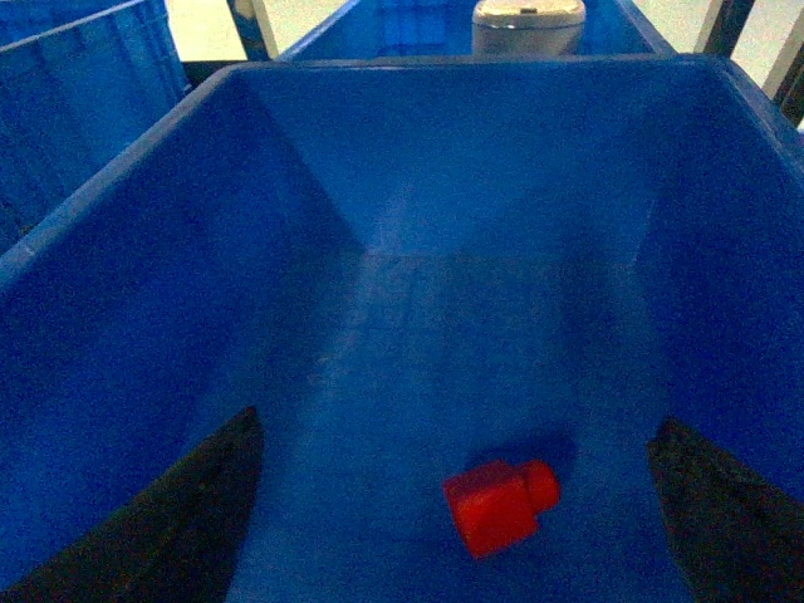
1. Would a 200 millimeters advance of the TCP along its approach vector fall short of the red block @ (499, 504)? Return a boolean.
False
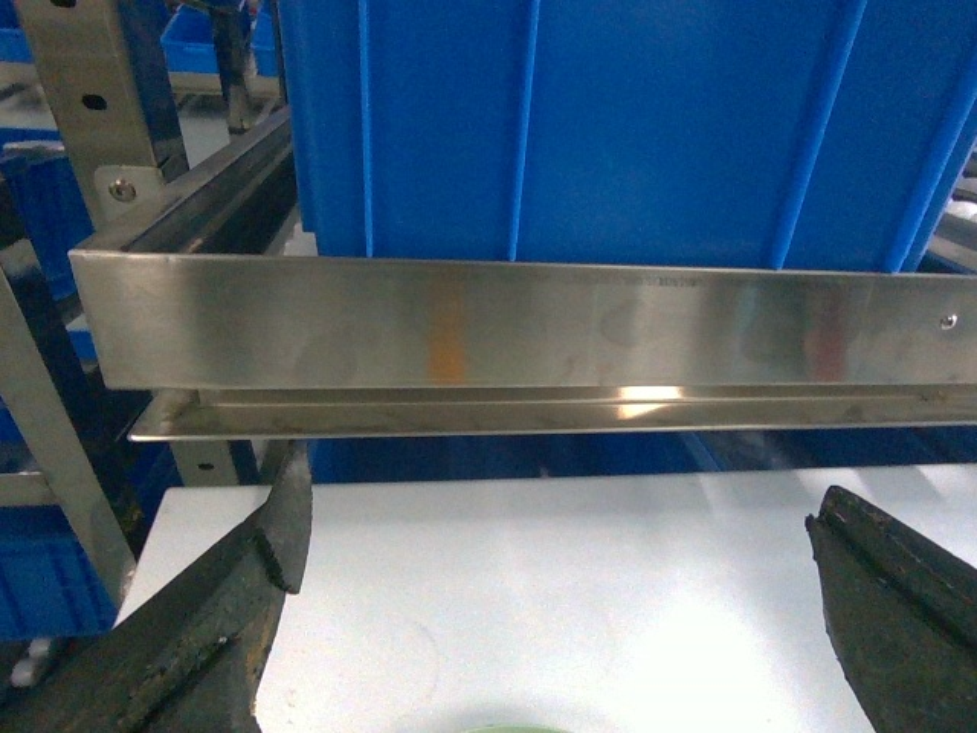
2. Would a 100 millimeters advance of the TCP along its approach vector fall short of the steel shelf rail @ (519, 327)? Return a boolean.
True
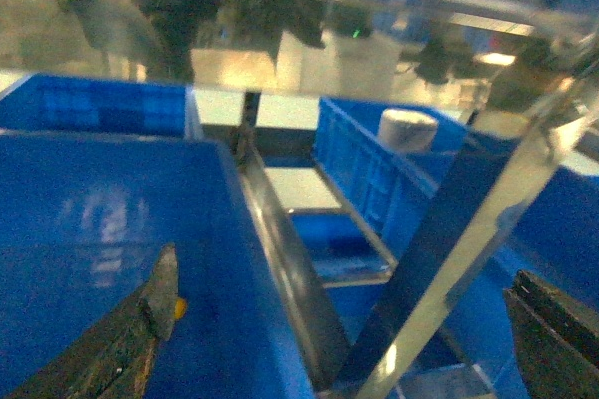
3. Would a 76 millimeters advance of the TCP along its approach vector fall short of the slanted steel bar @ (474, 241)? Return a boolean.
True
